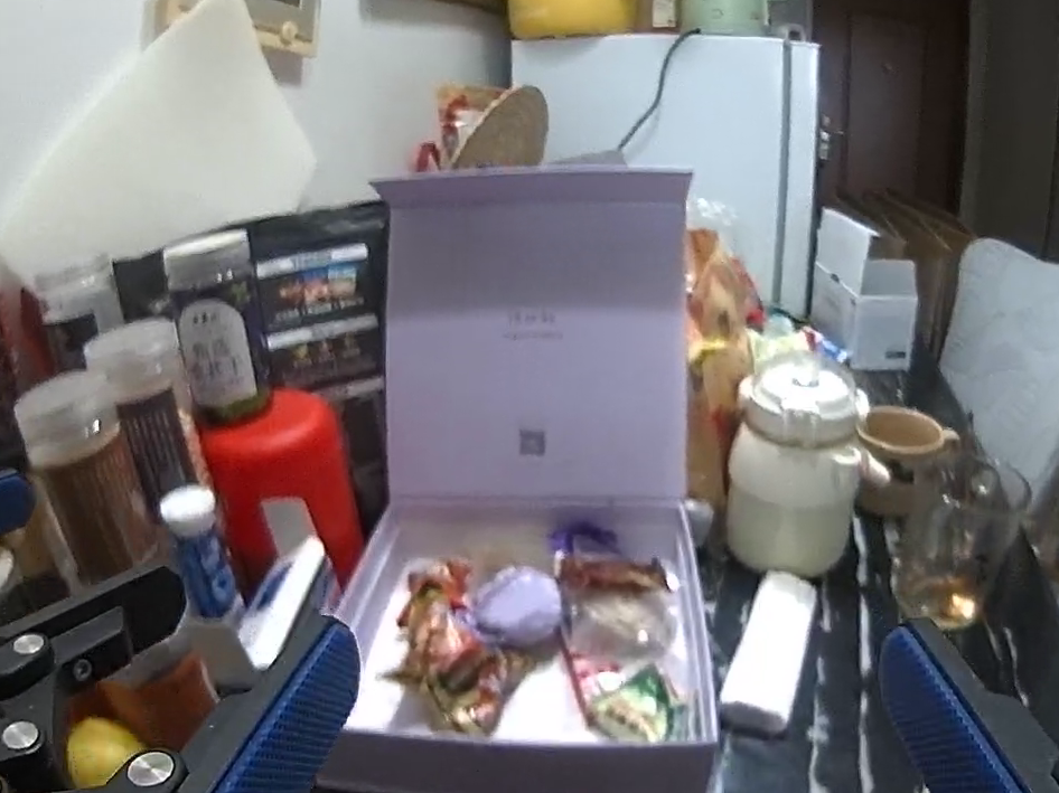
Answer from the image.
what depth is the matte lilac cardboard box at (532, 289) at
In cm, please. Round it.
49 cm.

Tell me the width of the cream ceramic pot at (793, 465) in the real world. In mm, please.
92 mm.

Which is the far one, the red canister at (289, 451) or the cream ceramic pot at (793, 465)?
The cream ceramic pot.

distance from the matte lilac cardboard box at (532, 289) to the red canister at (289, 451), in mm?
206 mm.

